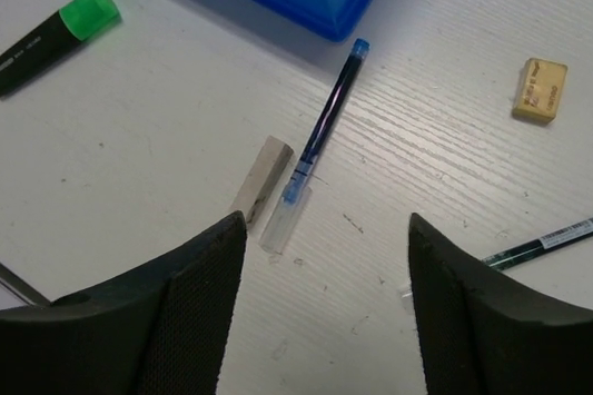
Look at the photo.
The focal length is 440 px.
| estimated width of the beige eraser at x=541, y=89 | 2.4 centimeters. |
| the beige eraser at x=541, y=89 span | 3.6 centimeters. |
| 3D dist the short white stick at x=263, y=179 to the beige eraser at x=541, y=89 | 16.8 centimeters. |
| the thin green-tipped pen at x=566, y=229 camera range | 24.0 centimeters. |
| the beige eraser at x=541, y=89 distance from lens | 24.8 centimeters. |
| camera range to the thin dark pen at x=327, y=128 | 26.9 centimeters. |
